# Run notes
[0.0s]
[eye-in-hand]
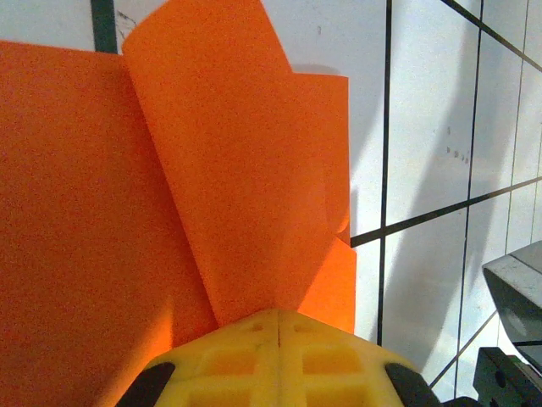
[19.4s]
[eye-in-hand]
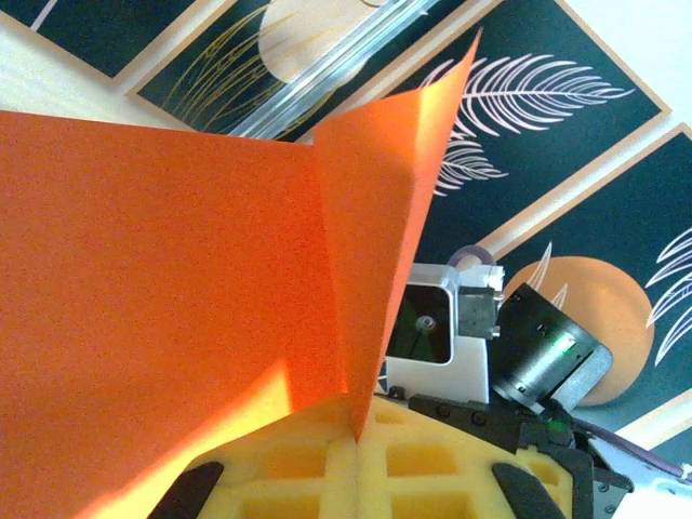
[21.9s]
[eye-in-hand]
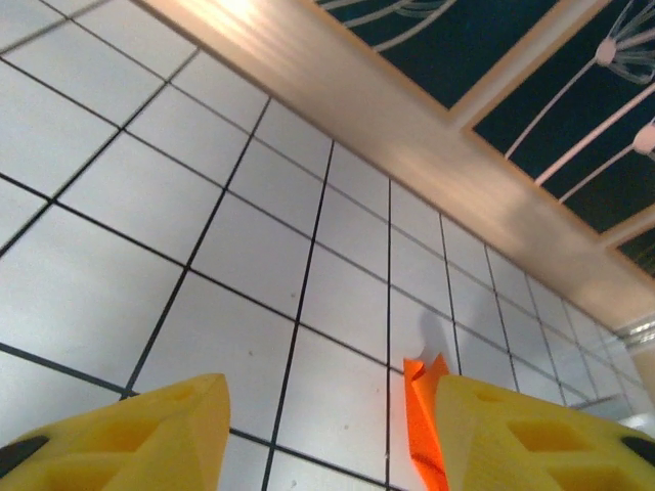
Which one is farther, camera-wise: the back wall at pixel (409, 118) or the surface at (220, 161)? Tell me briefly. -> That's the back wall at pixel (409, 118).
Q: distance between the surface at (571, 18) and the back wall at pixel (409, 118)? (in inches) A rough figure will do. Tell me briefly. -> Roughly 8 inches.
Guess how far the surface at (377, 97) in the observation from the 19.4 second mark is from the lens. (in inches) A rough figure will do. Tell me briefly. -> The surface at (377, 97) in the observation from the 19.4 second mark sits about 31 inches away.
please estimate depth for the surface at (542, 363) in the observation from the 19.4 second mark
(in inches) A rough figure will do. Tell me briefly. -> Somewhere near 10 inches.
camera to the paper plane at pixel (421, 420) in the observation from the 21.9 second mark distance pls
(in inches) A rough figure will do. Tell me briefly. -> Around 14 inches.
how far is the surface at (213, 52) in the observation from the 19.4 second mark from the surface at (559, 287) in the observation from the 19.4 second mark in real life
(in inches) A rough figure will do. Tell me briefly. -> Somewhere around 25 inches.
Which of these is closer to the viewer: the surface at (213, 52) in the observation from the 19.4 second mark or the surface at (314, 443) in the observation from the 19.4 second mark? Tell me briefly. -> the surface at (314, 443) in the observation from the 19.4 second mark
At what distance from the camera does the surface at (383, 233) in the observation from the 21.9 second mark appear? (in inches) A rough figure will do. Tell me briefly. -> Depth: 19 inches.
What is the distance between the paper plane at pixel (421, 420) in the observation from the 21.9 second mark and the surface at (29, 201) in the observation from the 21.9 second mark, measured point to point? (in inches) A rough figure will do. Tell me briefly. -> I'd say 13 inches.
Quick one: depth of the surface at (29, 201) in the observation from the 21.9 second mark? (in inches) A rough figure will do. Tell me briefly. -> It's 10 inches away.
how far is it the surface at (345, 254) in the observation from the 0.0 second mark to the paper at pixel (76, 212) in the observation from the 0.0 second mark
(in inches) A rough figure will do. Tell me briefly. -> That's roughly 3 inches.
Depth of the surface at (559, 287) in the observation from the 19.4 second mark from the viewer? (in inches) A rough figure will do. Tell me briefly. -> 27 inches from the camera.
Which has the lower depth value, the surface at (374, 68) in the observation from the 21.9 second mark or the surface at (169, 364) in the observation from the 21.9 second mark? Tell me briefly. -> Pretty sure it's the surface at (169, 364) in the observation from the 21.9 second mark.
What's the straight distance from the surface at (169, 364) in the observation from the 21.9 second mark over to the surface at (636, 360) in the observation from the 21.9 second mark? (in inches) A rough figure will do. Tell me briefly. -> Roughly 36 inches in a straight line.
